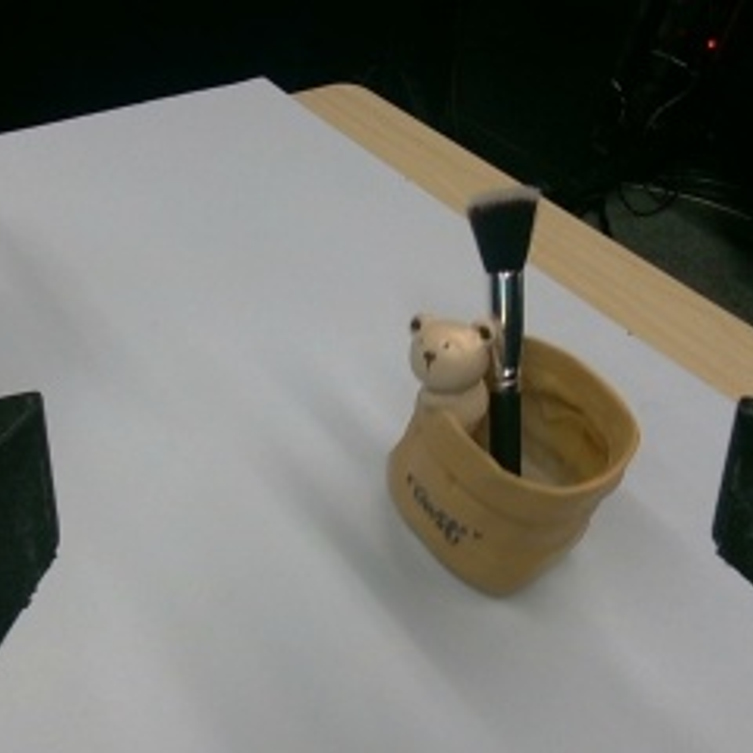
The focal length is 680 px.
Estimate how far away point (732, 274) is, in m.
1.542
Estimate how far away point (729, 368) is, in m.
0.400
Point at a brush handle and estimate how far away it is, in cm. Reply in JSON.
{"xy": [503, 400], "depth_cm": 24.2}
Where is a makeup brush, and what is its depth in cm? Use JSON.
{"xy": [503, 208], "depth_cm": 23.1}
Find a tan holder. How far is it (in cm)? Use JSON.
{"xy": [500, 522], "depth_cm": 23.7}
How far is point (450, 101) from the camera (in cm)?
167.6
